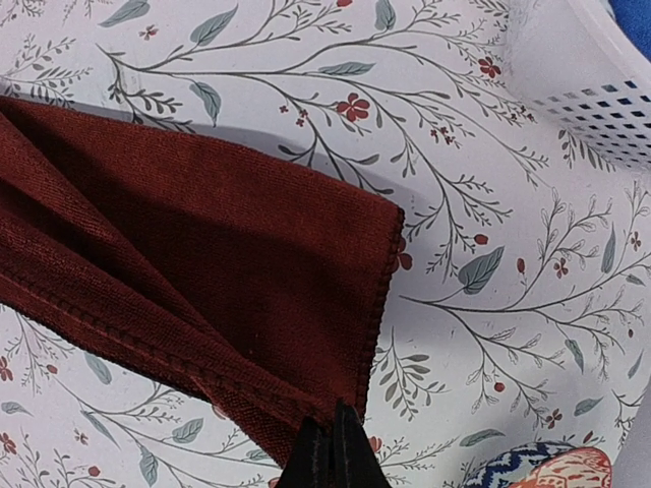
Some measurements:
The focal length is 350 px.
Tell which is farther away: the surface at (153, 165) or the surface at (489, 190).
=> The surface at (489, 190)
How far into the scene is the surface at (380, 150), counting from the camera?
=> Approximately 16.5 cm
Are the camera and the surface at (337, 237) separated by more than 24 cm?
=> No
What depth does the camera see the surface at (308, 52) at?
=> Approximately 16.2 cm
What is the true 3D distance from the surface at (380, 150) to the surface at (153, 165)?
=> Approximately 11.0 cm
